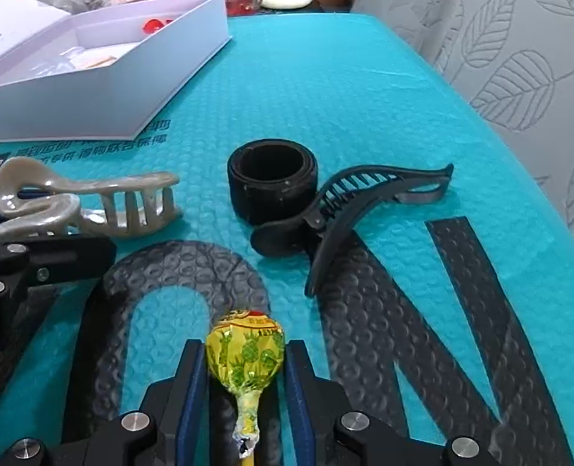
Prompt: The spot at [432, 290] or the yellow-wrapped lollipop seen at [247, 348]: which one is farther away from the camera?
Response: spot at [432, 290]

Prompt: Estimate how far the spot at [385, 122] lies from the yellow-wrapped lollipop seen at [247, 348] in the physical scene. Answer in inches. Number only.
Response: 7.5

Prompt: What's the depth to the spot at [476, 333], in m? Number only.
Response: 0.132

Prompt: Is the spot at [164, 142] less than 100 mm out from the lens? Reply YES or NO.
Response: NO

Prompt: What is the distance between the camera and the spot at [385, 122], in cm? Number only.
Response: 23.9

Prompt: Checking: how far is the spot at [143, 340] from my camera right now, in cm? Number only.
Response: 13.3

